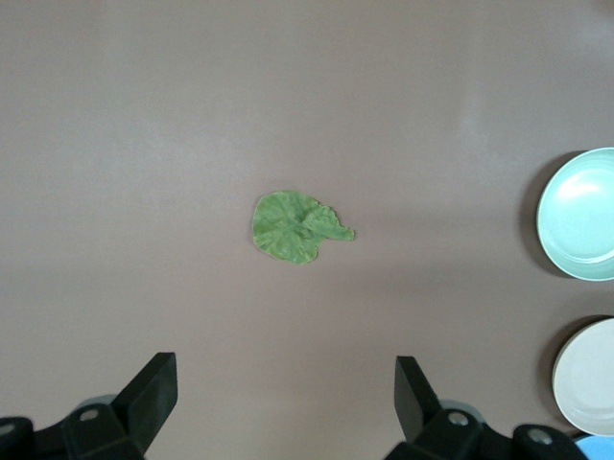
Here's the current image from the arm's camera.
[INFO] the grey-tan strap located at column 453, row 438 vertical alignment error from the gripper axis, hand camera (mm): Grey-tan strap not found.
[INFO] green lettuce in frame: Yes.
